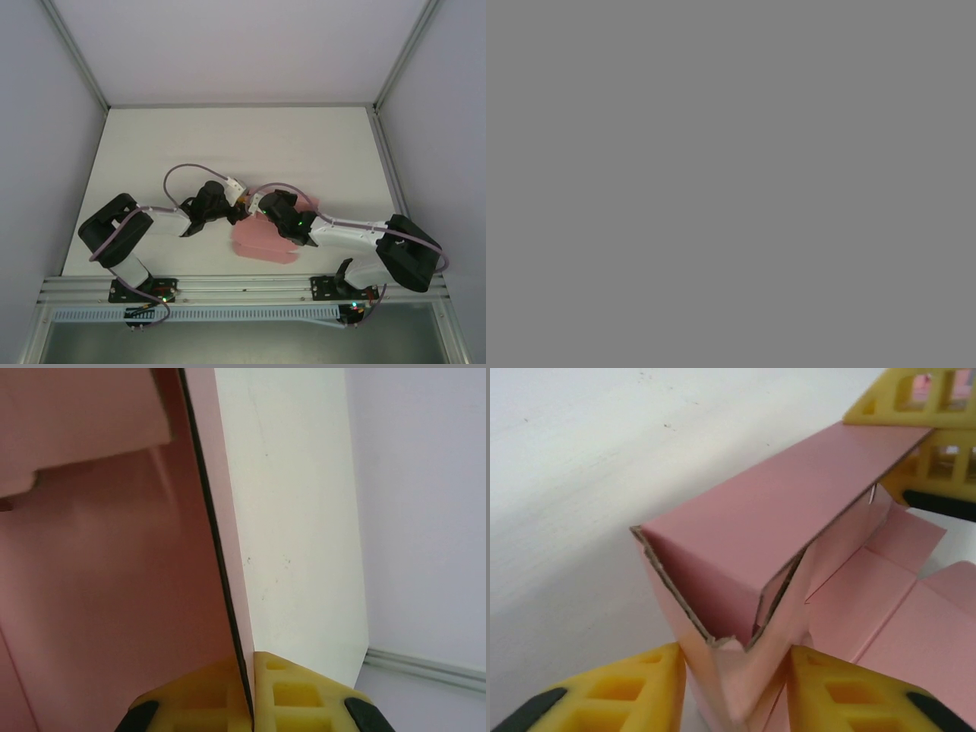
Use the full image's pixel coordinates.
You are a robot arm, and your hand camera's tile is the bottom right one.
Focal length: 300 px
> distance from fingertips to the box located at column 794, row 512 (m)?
0.052
